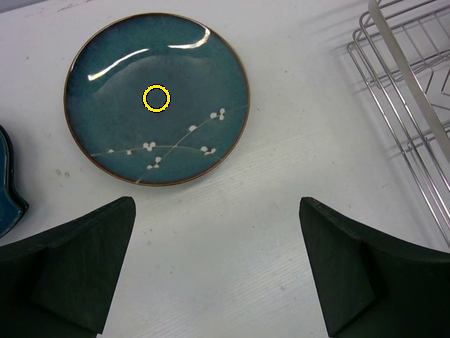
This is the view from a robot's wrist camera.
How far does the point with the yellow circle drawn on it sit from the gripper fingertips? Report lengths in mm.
250

